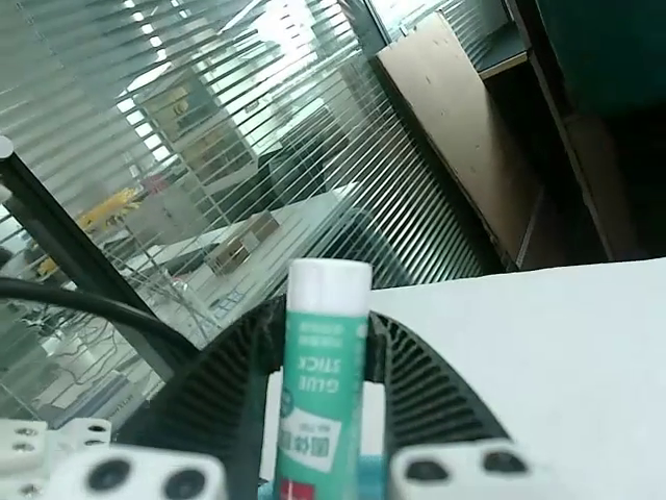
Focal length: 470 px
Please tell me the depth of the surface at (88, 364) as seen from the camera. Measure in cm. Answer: 70.1cm
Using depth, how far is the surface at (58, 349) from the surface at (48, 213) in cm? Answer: 19.5cm
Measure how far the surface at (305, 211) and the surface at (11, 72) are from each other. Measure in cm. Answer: 56.4cm
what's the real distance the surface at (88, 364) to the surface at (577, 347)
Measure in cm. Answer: 65.5cm
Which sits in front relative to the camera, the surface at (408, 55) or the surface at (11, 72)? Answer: The surface at (11, 72)
